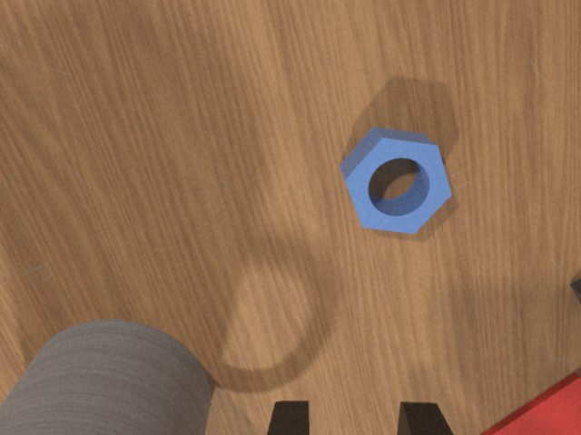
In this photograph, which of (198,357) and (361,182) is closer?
(361,182)

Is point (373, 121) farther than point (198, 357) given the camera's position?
No

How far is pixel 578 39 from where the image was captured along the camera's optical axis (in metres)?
0.166

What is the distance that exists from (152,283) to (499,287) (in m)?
0.141

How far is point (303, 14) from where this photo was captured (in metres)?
0.160

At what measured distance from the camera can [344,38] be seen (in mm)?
164

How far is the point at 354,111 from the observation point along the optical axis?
6.81 inches

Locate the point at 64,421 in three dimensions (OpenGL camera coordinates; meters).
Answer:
(-0.070, -0.063, -0.153)

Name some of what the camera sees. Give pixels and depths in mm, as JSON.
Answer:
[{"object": "nut", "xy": [411, 201], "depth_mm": 176}]

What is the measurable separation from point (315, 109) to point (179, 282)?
8.7 centimetres

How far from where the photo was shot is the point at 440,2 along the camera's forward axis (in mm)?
160

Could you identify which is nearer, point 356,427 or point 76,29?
point 76,29

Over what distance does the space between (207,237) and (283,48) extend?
2.97 inches

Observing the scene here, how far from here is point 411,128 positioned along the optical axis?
0.577ft

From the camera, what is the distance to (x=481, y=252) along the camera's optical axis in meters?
0.196

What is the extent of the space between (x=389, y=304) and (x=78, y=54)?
5.85 inches

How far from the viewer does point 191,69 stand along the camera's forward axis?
0.545 ft

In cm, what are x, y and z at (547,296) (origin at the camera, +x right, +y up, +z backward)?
(10.7, -3.3, -20.5)
